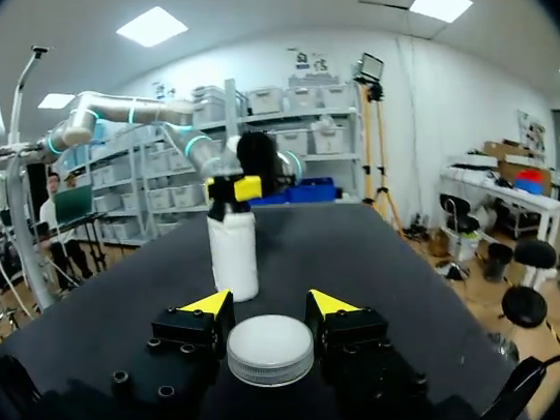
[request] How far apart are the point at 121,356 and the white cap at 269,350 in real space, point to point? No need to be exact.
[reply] The estimated distance from the white cap at 269,350 to the point at 121,356 is 24 cm.
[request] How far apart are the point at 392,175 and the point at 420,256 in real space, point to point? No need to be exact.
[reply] The estimated distance from the point at 420,256 to the point at 392,175 is 213 cm.
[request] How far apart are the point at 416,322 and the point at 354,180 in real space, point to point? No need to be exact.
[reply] The estimated distance from the point at 354,180 to the point at 416,322 is 215 cm.
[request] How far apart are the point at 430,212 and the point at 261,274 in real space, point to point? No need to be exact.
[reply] The estimated distance from the point at 261,274 to the point at 430,212 is 262 cm.
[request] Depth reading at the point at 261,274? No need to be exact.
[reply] Looking through the camera, the point at 261,274 is about 38 cm away.
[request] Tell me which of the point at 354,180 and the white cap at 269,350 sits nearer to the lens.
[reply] Out of the point at 354,180 and the white cap at 269,350, closest to the camera is the white cap at 269,350.
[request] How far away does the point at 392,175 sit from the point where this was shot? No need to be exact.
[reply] The scene depth at the point at 392,175 is 219 cm.
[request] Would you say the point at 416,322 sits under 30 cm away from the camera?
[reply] yes
